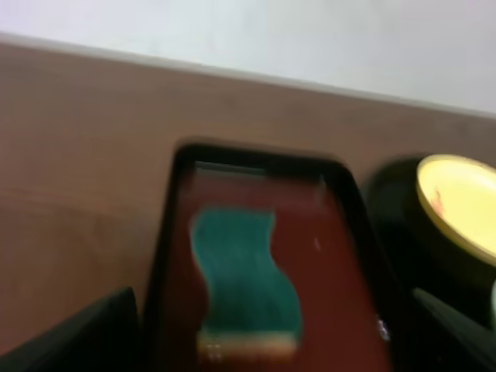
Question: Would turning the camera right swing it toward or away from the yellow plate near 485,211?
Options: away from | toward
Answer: toward

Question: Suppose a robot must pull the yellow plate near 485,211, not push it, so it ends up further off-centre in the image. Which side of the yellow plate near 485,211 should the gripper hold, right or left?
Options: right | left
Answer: right

